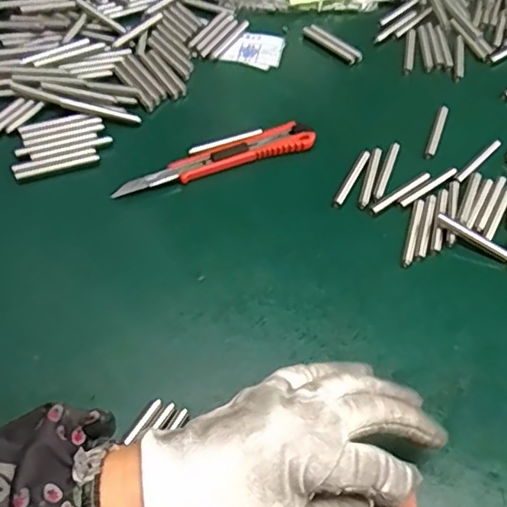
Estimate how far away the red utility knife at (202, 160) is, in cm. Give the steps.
Opposite edges: (114, 192), (315, 136)
True size parallel to the image plane ~ 15.6 cm
Size in the image = sqrt((315 - 114)**2 + (192 - 136)**2) = 209 px
Focal length ~ 560 px
Distance from the camera = focal length * true size / size in the image = 560 * 15.6 / 209 = 41.8 cm
